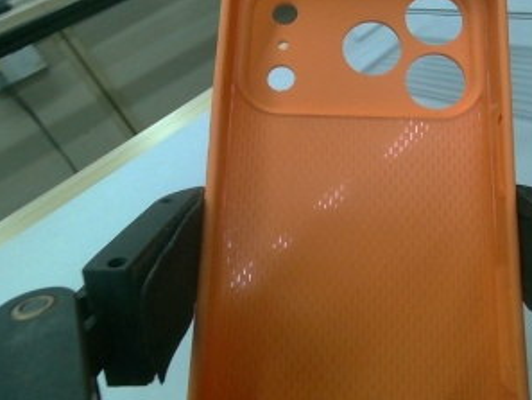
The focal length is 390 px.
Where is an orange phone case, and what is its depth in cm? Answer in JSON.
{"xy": [359, 296], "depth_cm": 8.8}
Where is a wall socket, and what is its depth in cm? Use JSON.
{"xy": [22, 63], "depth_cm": 114.3}
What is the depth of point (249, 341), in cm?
8.6
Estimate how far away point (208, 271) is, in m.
0.086
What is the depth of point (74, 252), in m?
0.305
